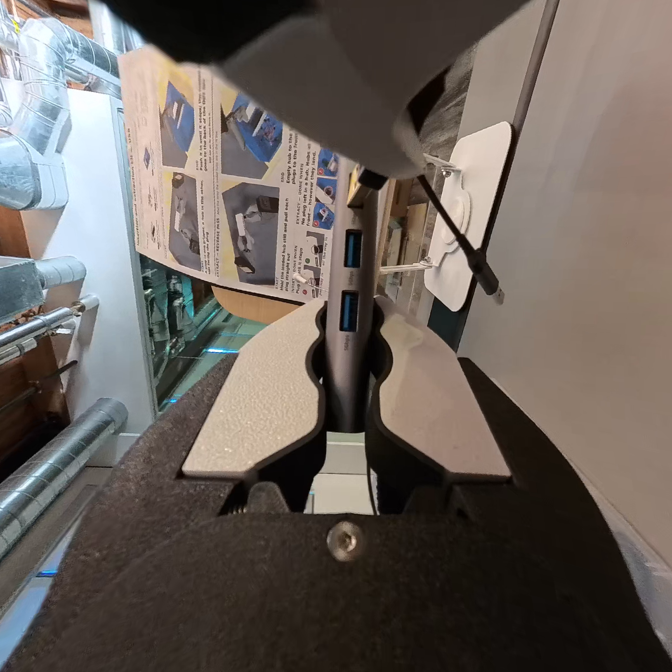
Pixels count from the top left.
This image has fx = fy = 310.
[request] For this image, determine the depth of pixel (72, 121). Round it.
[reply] ~7 ft
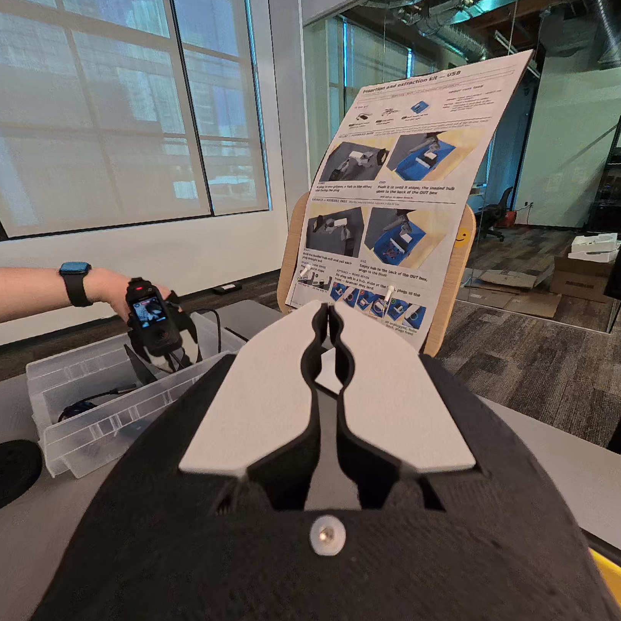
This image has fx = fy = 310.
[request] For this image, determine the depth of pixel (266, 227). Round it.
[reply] ~12 ft
